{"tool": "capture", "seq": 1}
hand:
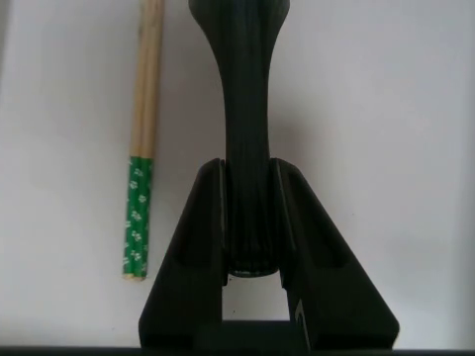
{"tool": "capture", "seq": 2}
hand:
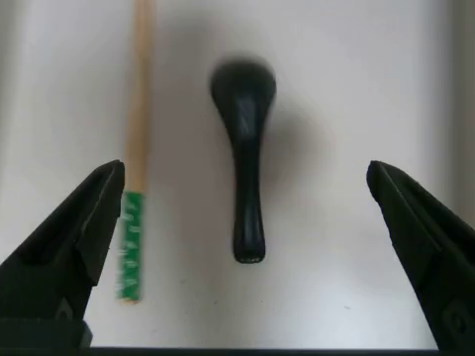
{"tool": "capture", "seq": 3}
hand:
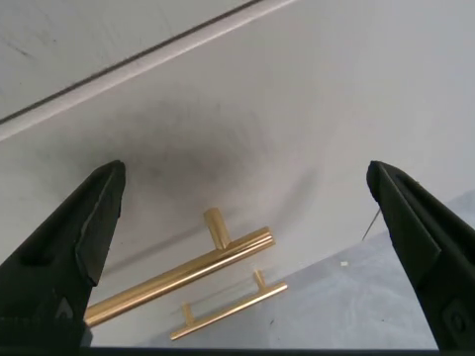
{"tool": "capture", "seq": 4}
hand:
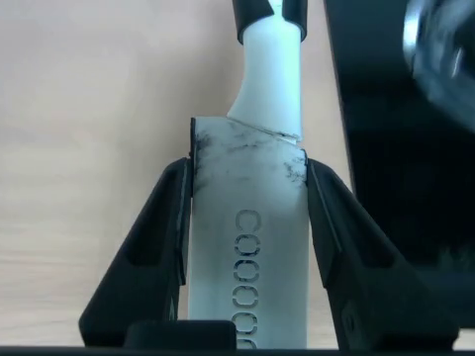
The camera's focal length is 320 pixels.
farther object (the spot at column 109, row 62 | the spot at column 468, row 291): spot at column 109, row 62
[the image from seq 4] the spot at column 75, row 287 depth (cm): 24.6
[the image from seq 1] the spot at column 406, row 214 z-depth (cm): 20.8
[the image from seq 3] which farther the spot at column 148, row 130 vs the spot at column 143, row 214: spot at column 143, row 214
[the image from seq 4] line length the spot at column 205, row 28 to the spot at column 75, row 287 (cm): 30.2
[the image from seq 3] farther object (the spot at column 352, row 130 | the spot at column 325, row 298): spot at column 325, row 298
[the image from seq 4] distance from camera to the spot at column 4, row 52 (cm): 35.7
